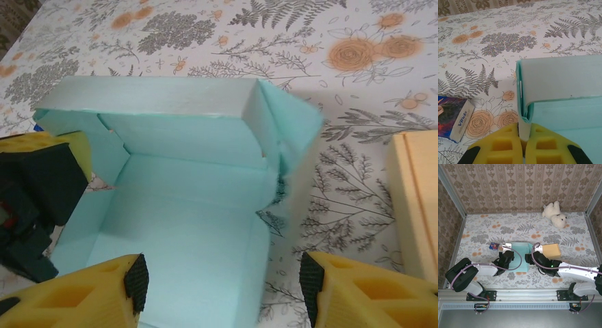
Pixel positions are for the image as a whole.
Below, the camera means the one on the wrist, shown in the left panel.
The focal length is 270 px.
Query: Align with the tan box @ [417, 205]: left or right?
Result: Right
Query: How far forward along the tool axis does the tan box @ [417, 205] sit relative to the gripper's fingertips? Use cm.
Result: 6 cm
